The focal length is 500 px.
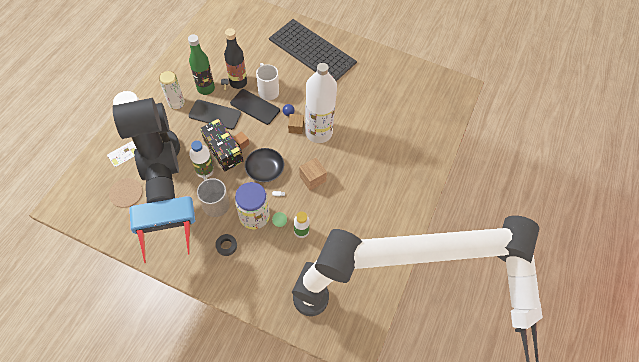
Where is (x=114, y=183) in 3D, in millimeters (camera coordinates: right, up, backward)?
(-613, -7, -1496)

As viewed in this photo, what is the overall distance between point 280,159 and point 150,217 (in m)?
0.454

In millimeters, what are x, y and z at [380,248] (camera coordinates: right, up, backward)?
(119, -132, -977)

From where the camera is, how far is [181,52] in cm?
174.5

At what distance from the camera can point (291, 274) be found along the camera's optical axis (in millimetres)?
1383

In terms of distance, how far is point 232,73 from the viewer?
1.611 meters

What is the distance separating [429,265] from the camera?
2226mm

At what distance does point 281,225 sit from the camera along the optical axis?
1423 mm

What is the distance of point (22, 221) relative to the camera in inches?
88.91

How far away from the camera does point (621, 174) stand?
8.153ft

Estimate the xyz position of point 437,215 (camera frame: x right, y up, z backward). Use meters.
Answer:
(0.555, -0.162, -2.343)

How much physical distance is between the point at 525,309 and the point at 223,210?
0.833 meters

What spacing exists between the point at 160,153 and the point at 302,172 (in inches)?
16.12

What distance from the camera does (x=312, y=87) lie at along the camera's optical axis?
4.515 ft

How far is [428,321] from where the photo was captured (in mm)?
2110

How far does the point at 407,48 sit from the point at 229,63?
153.4 cm

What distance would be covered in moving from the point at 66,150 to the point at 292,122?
4.722 ft

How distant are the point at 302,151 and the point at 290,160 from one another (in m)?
0.050
